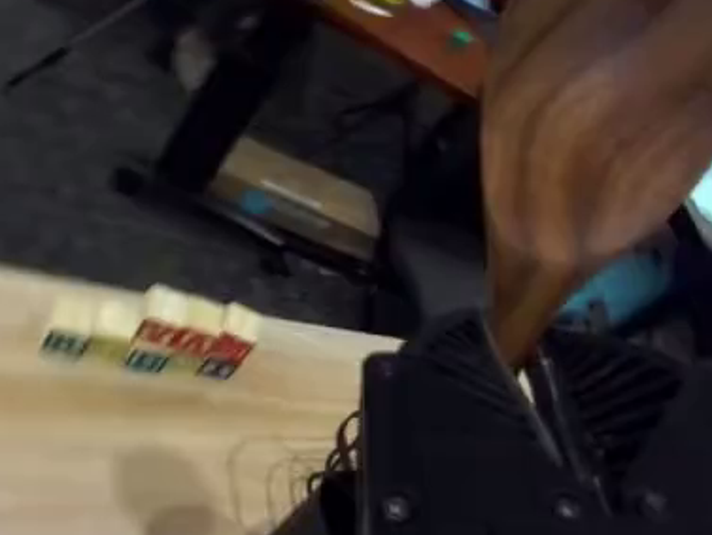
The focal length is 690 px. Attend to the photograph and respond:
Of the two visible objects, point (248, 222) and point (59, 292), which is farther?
point (248, 222)

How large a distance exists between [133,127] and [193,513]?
5.601ft

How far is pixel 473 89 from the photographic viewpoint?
1617mm

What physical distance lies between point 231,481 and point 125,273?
1.248 m

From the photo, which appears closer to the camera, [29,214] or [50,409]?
[50,409]

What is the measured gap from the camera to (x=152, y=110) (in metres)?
2.101

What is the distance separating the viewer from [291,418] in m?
0.592

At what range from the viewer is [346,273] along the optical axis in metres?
2.075

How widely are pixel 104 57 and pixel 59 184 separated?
23.55 inches

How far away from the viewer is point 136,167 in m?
1.792

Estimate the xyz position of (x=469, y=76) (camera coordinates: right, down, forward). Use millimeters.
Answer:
(272, -459, 1662)

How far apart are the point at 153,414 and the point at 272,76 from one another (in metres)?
1.212

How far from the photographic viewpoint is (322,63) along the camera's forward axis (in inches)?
114.18

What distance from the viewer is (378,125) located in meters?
2.831

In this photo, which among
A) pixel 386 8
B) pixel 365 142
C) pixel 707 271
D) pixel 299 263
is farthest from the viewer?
pixel 365 142

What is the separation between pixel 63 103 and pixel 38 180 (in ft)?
1.058

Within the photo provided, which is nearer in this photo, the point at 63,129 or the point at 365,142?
the point at 63,129

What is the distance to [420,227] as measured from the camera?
1.701 metres

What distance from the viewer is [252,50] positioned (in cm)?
154.9

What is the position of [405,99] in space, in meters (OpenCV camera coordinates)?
(0.174, -0.598, 2.454)

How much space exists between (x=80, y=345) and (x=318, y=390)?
0.217 metres

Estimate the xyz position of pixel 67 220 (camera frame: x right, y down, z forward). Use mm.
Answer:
(-703, -115, 1669)

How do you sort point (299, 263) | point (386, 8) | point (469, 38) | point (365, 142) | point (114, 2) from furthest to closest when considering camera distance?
point (365, 142) → point (114, 2) → point (299, 263) → point (469, 38) → point (386, 8)
